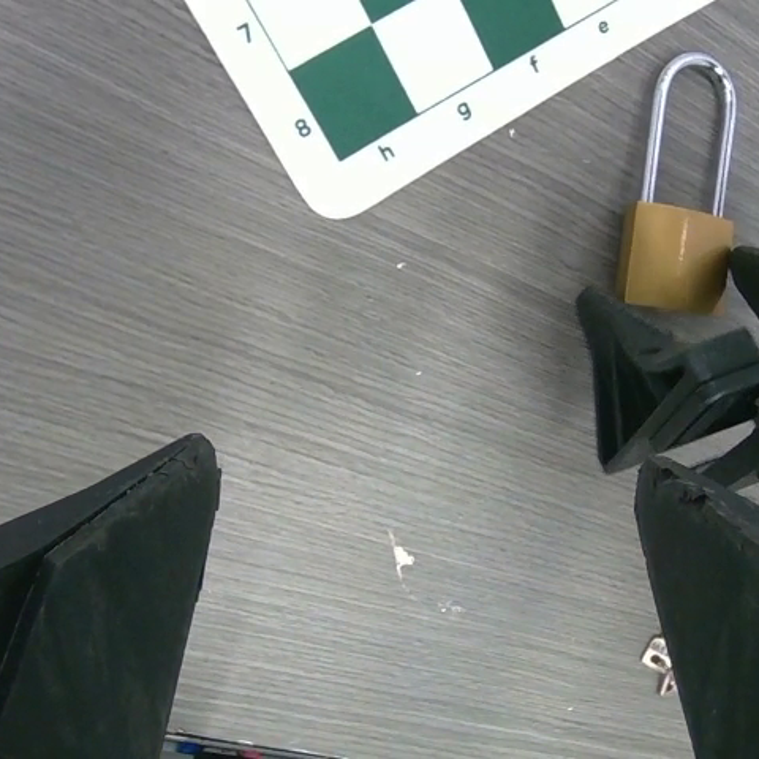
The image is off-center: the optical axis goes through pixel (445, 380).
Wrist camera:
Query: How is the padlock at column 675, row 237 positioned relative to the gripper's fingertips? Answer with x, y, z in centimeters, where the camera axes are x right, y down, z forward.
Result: (10.5, -8.2, 15.1)
